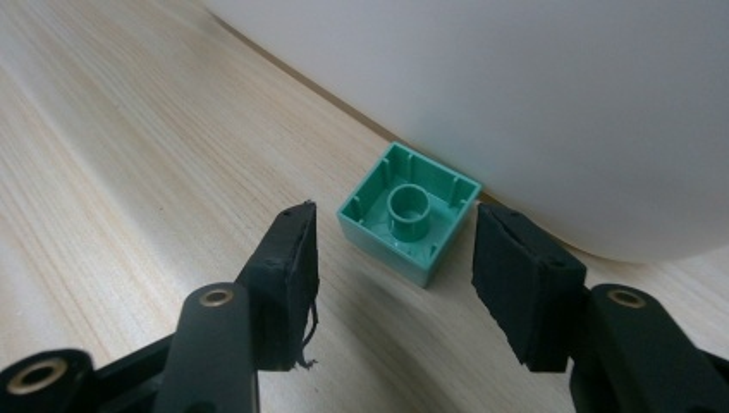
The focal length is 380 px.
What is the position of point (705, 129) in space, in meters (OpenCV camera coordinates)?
(0.056, -0.012, 0.061)

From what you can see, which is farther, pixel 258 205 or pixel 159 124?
pixel 159 124

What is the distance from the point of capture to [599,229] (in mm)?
97

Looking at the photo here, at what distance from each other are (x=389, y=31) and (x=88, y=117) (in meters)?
0.154

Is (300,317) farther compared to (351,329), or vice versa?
(351,329)

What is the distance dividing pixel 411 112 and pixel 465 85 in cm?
2.8

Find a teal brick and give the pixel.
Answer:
(410, 212)

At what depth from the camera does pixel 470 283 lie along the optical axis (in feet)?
0.393

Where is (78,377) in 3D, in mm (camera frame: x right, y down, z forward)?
(-39, 24, 51)

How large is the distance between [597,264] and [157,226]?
0.155 meters

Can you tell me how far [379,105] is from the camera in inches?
5.03

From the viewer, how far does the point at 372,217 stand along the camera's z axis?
0.122 m

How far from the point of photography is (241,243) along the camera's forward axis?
0.134 m

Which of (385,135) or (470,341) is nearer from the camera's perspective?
(470,341)

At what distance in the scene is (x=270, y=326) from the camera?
6.9 centimetres

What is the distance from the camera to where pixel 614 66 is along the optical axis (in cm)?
6.2

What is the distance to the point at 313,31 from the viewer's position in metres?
0.124

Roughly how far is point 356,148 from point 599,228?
0.087m
